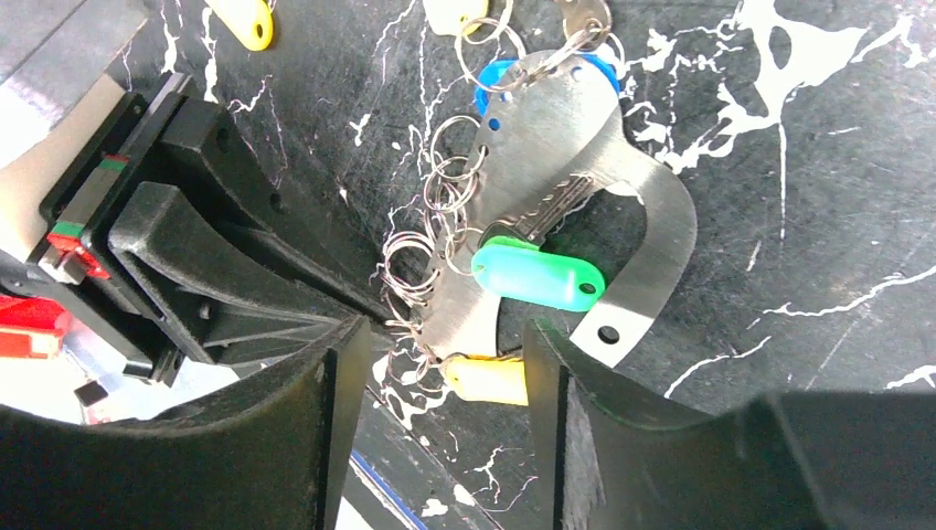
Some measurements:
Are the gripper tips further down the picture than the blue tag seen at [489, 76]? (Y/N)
Y
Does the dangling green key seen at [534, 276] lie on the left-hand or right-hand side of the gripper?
right
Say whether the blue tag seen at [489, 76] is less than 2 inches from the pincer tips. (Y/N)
N
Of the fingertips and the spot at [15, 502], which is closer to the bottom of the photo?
the spot at [15, 502]
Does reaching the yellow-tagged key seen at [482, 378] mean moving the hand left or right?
right
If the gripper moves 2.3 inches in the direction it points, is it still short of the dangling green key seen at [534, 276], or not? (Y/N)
N
